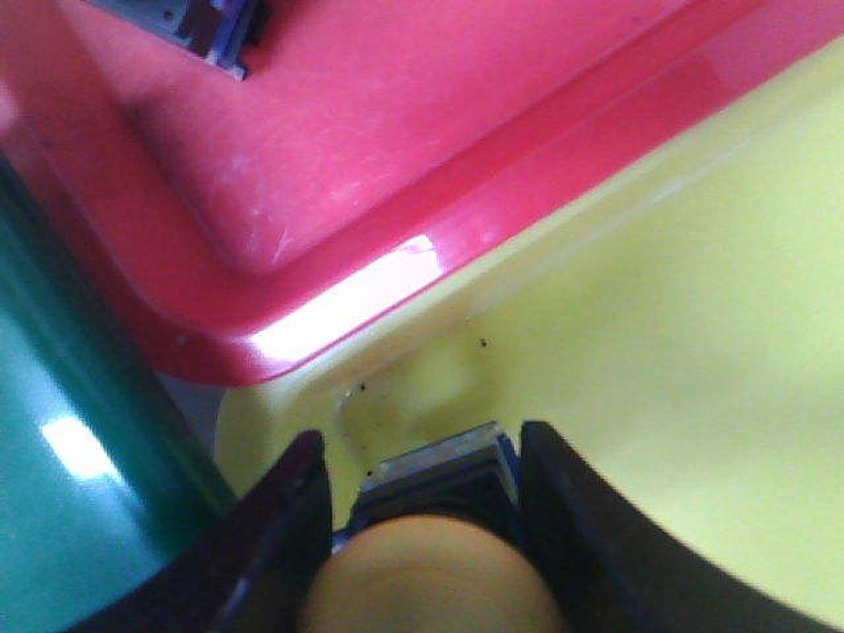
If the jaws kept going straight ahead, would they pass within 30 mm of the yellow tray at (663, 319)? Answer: no
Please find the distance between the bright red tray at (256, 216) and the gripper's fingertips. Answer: 93 mm
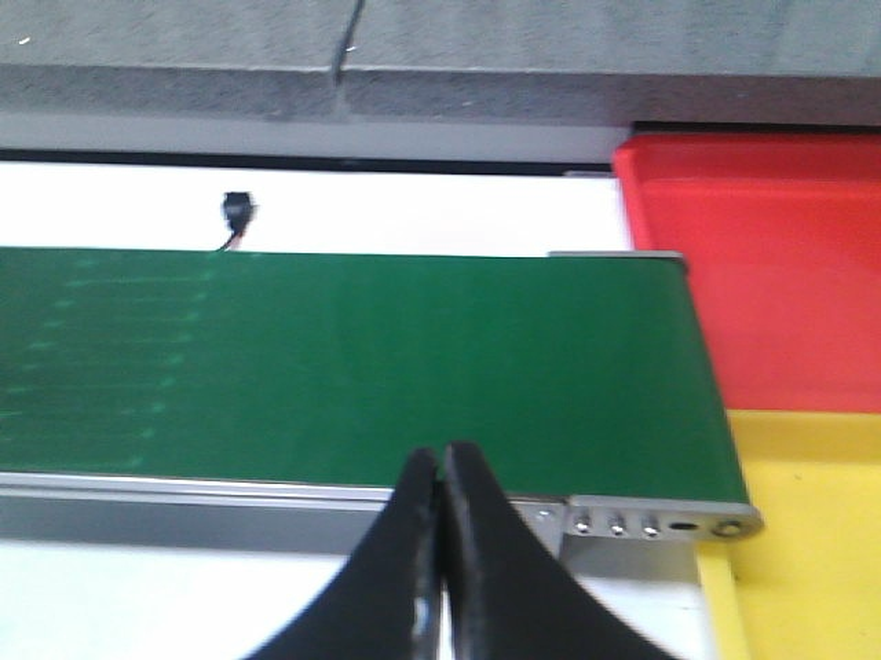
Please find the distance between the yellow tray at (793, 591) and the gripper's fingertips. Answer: 285 mm
